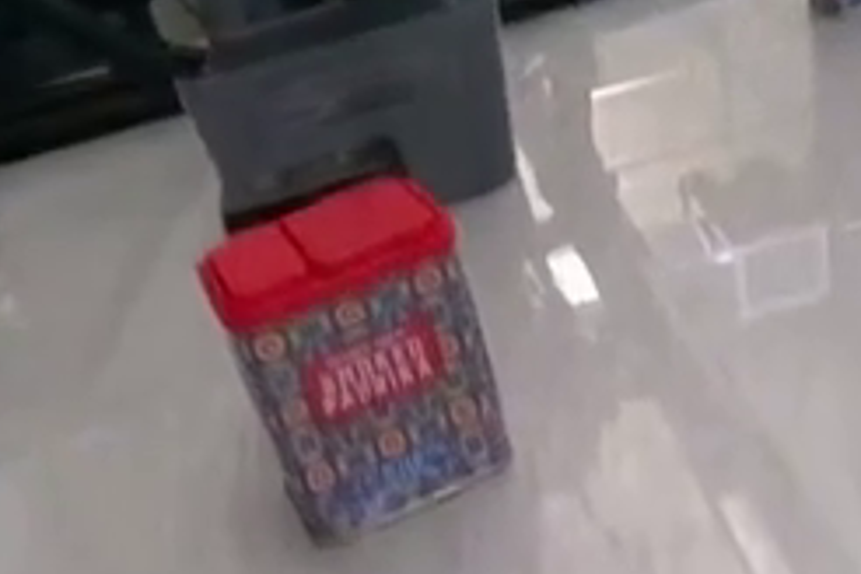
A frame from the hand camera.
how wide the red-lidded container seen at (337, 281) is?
The width of the red-lidded container seen at (337, 281) is 6.6 centimetres.
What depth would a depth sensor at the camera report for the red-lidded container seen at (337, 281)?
The z-distance from the camera to the red-lidded container seen at (337, 281) is 29.8 centimetres.
